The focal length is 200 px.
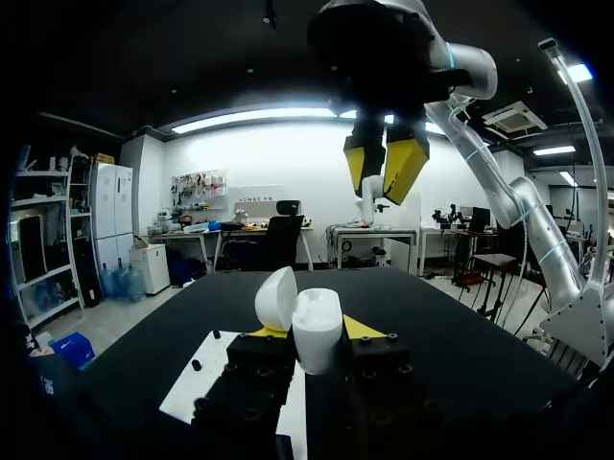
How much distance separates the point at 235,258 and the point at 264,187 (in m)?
1.199

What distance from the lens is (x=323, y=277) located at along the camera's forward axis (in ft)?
2.008

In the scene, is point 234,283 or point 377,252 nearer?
point 234,283

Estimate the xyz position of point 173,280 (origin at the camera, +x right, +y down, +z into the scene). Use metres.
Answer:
(-2.126, 0.562, 2.311)

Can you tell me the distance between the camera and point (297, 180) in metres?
3.005

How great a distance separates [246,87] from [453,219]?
379.5 centimetres

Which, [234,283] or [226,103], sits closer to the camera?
[234,283]

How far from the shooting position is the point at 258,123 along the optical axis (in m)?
2.860

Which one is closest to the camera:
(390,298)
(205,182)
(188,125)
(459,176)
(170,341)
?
(170,341)

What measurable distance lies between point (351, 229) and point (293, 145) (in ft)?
5.656

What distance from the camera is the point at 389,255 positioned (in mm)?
3291

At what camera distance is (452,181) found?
3.130m

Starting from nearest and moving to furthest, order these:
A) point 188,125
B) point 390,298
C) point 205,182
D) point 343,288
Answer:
point 390,298, point 343,288, point 188,125, point 205,182

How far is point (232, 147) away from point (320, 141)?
1469 millimetres

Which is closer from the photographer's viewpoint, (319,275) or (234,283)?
(234,283)

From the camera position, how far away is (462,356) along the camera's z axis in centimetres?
20.7

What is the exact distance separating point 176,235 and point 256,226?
4.058 feet

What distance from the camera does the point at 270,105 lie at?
241.2cm

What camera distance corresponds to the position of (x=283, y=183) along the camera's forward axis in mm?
2992

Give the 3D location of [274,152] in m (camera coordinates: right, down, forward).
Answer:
(-0.731, -1.404, 2.943)

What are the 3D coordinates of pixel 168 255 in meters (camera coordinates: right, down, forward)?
(-2.348, 0.217, 2.470)

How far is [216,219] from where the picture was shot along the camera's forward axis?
9.639ft

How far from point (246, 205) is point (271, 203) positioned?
0.415 meters
